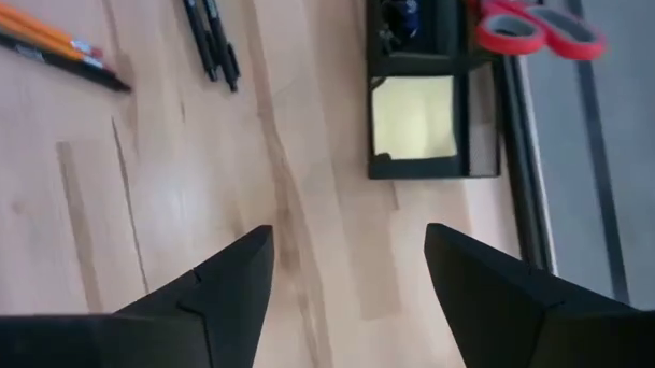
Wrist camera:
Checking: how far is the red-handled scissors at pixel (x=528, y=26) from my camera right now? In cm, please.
Approximately 22.1 centimetres
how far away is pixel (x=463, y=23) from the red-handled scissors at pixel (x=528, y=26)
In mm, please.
Approximately 128 millimetres
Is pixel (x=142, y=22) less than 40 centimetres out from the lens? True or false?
True
